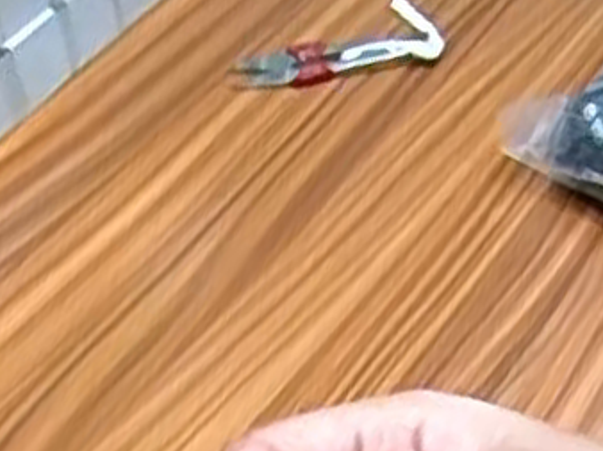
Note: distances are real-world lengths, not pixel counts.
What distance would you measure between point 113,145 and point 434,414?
15.53 inches

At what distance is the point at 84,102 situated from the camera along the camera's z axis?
26.38 inches

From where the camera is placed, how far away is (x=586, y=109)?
23.15 inches

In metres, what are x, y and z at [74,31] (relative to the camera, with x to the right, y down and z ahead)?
(-0.113, -0.097, 0.674)

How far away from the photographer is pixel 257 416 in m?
0.53

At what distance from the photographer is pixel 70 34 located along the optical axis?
0.67m

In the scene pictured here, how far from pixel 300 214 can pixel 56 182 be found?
0.392 feet

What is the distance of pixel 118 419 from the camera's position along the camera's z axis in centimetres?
53.4

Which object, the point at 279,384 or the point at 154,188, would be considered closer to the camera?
the point at 279,384

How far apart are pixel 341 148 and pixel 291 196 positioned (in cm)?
4.1

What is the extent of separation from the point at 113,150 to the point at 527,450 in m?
0.41

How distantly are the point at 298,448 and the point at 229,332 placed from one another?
0.959 ft

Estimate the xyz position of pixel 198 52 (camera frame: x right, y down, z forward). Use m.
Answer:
(-0.053, -0.091, 0.699)

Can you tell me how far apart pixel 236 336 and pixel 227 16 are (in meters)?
0.23

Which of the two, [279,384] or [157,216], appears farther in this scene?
[157,216]

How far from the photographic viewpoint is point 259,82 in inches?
26.58

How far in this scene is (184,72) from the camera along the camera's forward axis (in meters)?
0.69

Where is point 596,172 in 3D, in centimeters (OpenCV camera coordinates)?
(13.1, -2.4, 57.2)

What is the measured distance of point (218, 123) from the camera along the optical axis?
2.155 ft

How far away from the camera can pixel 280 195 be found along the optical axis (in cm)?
62.0
